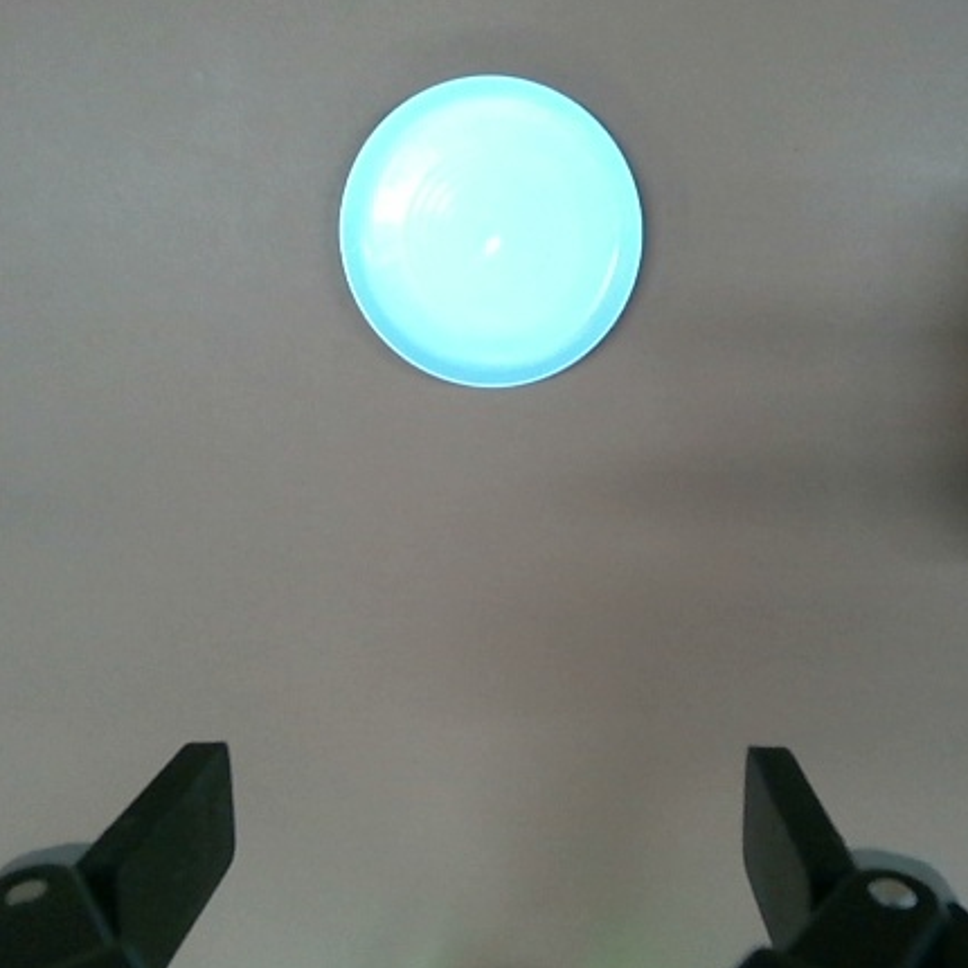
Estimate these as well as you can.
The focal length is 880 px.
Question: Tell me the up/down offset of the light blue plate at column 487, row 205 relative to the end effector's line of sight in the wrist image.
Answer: up by 189 mm

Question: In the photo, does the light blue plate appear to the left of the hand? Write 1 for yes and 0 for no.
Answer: 1

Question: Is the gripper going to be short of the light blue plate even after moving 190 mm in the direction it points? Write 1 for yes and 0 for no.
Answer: 1

